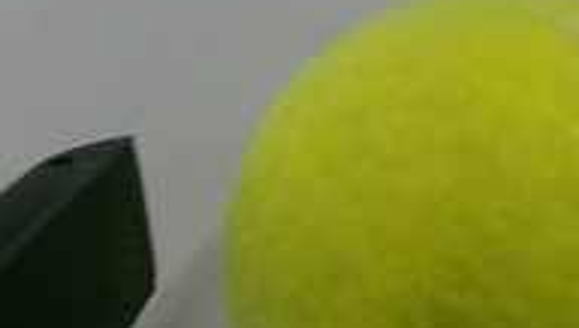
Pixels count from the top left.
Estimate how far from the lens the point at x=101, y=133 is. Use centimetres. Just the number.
12.7
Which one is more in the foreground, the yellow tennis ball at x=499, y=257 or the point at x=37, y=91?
yellow tennis ball at x=499, y=257
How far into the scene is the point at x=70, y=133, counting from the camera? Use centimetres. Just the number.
12.8
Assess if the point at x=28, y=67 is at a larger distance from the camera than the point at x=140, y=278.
yes
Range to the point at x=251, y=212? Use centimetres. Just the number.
6.8
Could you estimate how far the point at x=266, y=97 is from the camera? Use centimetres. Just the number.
12.8
